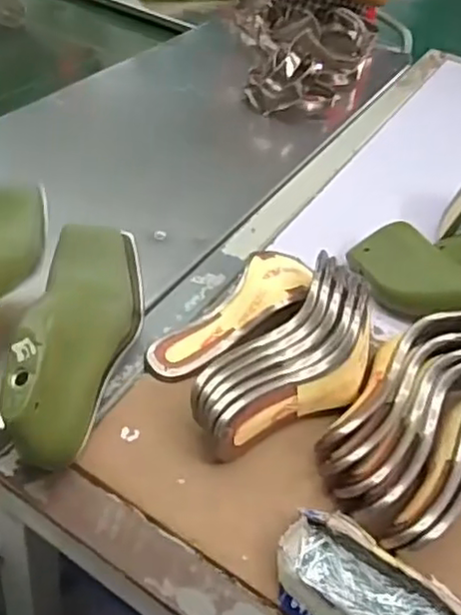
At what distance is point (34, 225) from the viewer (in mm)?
596

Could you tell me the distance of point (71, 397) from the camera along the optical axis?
497mm

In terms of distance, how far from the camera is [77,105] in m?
0.979

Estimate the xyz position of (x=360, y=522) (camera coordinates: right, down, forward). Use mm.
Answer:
(92, 153, 491)

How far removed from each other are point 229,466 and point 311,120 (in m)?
0.678

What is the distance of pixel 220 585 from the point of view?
1.522ft

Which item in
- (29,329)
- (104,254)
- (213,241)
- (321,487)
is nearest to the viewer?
(29,329)

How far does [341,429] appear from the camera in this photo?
52.8cm

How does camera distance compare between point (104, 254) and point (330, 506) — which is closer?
point (330, 506)

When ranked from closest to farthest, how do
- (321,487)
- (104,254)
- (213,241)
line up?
(321,487) < (104,254) < (213,241)

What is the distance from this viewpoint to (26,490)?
487 millimetres

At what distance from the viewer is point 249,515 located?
0.502 m

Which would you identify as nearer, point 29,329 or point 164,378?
point 29,329

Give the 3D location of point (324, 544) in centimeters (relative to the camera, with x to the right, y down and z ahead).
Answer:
(6.7, 16.8, 49.1)

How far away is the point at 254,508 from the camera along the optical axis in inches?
19.96

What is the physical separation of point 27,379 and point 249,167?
2.008ft

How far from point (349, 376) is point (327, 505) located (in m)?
0.109

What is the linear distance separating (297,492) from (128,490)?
13.1 cm

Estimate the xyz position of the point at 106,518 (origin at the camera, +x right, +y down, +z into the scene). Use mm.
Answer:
(-91, 152, 485)

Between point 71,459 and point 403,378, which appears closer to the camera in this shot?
point 71,459

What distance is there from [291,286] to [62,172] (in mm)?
372

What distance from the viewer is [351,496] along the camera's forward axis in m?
0.513

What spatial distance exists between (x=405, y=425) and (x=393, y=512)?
0.076 m
